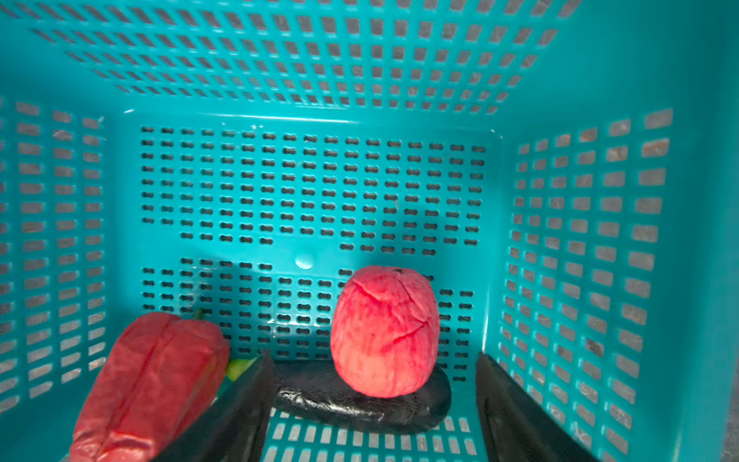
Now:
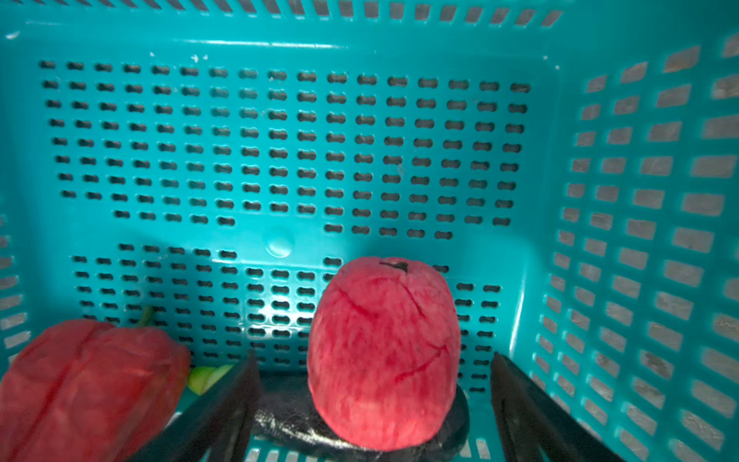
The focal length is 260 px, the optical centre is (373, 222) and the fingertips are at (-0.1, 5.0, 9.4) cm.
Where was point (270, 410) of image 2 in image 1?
[296, 387]
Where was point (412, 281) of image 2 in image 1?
[405, 278]
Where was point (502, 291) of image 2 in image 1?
[474, 295]
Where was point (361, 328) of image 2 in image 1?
[371, 307]
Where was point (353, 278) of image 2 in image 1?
[365, 275]
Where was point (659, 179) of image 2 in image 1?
[584, 212]
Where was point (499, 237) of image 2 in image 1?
[470, 254]
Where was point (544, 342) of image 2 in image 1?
[505, 333]
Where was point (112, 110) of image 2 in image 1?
[189, 160]
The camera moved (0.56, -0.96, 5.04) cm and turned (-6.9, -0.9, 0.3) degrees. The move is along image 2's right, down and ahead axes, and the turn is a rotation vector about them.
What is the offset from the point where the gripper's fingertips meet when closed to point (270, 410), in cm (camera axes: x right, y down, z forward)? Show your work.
In image 1: (296, 387)
Lens distortion: small
Corrected for the turn = (296, 387) rotated by (6.9, 0.9, -0.3) degrees = (306, 346)
Disparity in y = 346 - 410 = -64 px
Pixels from centre = 346 - 222 = 124 px
Depth = (focal length * move down - pixels from centre * move ahead) / disparity = (260 * (-0.96) - 124 * 5.04) / (-64) = (-249.6 - 624.96) / (-64) = -874.56 / (-64) = 13.7 cm
Right of the camera: about -5.5 cm
Down from the camera: about 9.3 cm
From the fingertips = (right, down, depth) - fingertips = (-5.5, 9.3, 13.7) - (-0.1, 5.0, 9.4) = (-5.4, 4.3, 4.3) cm
Would closing now pinch that exact spot? no
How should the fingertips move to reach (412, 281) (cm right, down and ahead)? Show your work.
In image 1: (405, 278)
Lens distortion: small
Corrected for the turn = (405, 278) rotated by (6.9, 0.9, -0.3) degrees = (409, 246)
Disparity in y = 246 - 281 = -35 px
Pixels from centre = 246 - 222 = 24 px
Depth = (focal length * move down - pixels from centre * move ahead) / disparity = (260 * (-0.96) - 24 * 5.04) / (-35) = (-249.6 - 120.96) / (-35) = -370.56 / (-35) = 10.6 cm
Right of the camera: about 1.6 cm
Down from the camera: about 2.2 cm
From the fingertips = (right, down, depth) - fingertips = (1.6, 2.2, 10.6) - (-0.1, 5.0, 9.4) = (1.7, -2.8, 1.2) cm
Would closing now pinch that exact spot? no
